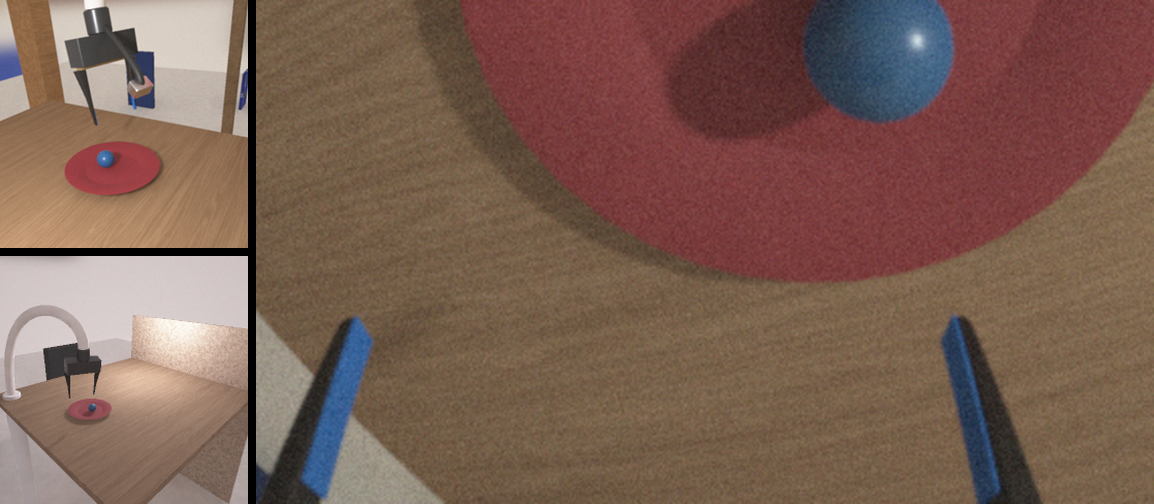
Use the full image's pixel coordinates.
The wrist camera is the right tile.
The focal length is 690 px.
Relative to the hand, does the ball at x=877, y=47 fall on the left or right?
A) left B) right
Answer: B
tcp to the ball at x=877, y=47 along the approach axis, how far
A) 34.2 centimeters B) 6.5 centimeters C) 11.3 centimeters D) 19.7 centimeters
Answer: B
